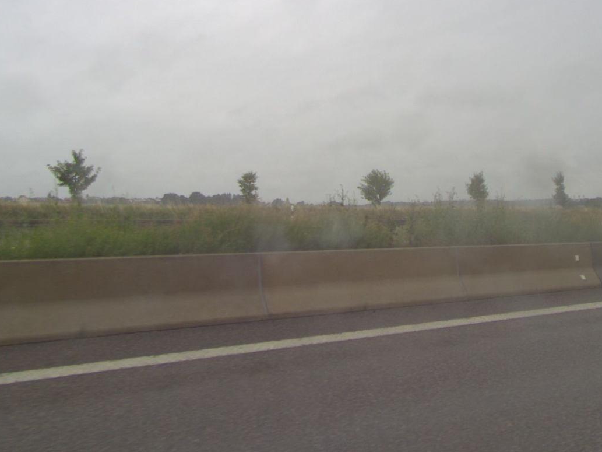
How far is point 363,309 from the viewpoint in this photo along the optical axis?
7975 millimetres

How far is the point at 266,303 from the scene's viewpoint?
24.0 ft

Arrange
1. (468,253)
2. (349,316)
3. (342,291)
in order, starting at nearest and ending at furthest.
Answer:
(349,316) < (342,291) < (468,253)

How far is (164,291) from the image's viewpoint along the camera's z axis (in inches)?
264

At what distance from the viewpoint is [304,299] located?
758 centimetres

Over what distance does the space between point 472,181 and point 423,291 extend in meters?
38.8

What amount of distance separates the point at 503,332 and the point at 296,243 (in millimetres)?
2903

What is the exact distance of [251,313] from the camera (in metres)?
7.14

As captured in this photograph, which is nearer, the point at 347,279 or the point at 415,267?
the point at 347,279

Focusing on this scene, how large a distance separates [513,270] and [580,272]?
1.68 metres

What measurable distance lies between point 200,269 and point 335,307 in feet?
6.28

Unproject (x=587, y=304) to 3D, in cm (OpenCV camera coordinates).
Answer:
(422, 110, 856)

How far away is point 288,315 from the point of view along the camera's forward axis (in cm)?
740

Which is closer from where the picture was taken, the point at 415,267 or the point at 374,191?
the point at 415,267

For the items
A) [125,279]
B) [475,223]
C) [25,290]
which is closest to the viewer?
[25,290]

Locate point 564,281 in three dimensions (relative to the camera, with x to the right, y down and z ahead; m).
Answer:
(4.70, 0.95, 10.34)

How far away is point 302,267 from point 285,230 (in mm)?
578

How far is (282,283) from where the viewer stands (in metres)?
7.59

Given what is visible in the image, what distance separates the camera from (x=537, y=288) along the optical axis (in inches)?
388

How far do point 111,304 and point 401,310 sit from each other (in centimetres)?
378

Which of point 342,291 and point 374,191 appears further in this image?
point 374,191

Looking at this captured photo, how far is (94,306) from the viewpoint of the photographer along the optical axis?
6.31 metres

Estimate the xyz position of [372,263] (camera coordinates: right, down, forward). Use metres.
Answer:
(1.02, 0.52, 8.29)
